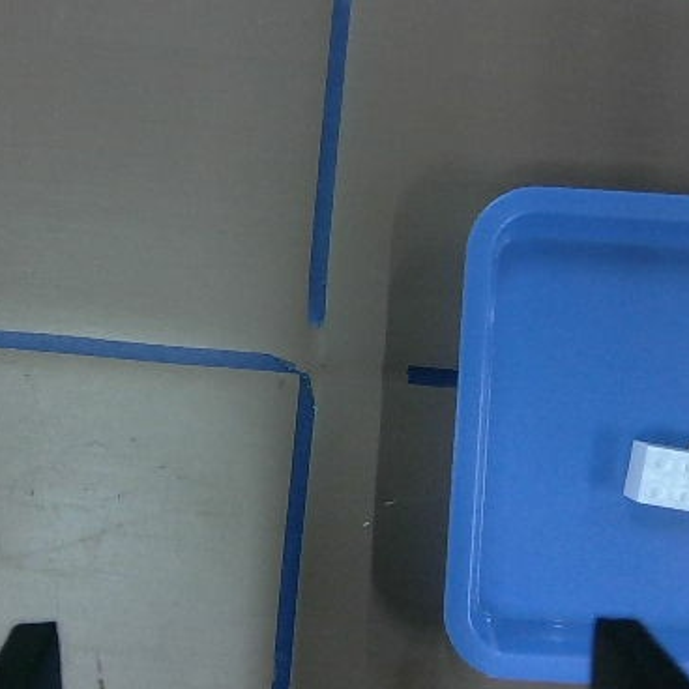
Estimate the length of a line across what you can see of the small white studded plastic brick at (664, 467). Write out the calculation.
Actual size ≈ 3.2 cm
Opposite edges: (658, 504), (669, 447)
Size in pixels = √((669 - 658)² + (504 - 447)²) = 58 px
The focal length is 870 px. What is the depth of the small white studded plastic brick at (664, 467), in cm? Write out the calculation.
Distance from the camera = focal length · actual size / size in pixels = 870 · 3.2 / 58 = 48.0 cm
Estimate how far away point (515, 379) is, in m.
0.496
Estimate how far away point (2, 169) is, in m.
0.495
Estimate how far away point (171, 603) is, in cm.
50.0
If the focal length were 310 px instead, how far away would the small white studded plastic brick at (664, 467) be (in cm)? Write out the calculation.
Distance from the camera = focal length · actual size / size in pixels = 310 · 3.2 / 58 = 17.1 cm
